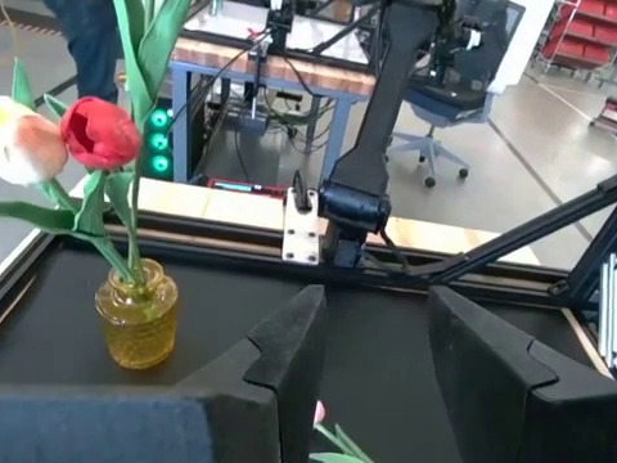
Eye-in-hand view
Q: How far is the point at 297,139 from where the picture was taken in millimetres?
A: Close to 2590 mm.
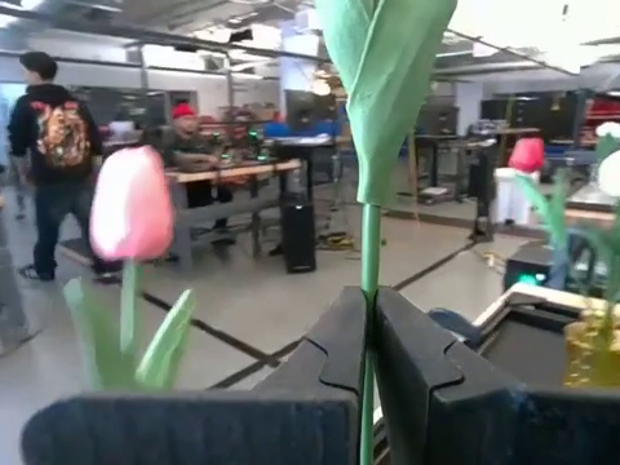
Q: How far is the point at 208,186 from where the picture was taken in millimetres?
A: Close to 3532 mm.
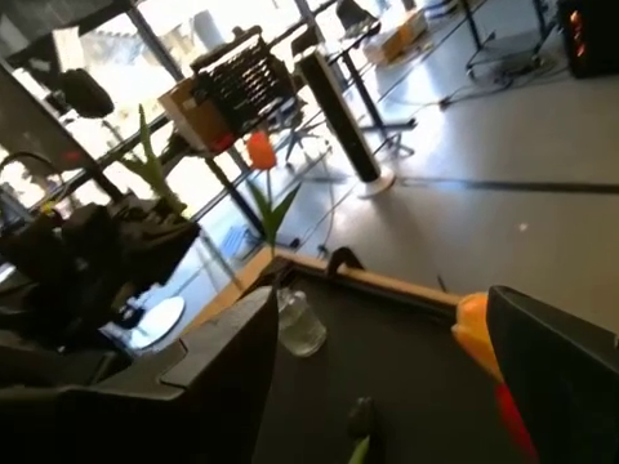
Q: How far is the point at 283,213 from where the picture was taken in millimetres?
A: Close to 559 mm.
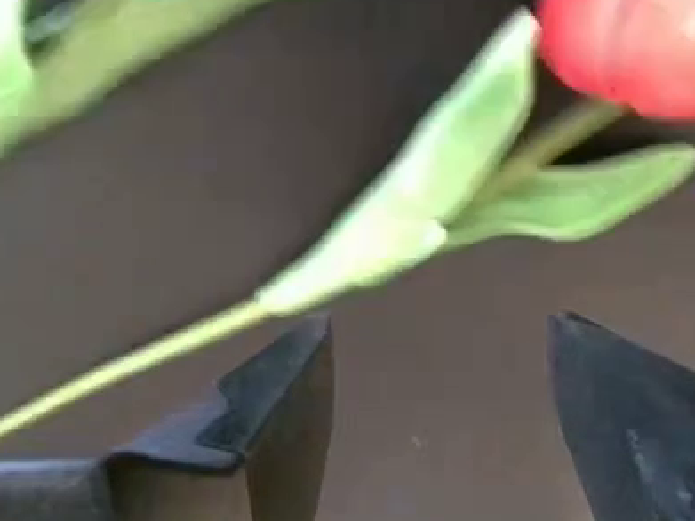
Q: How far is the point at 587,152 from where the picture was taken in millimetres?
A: Close to 117 mm.
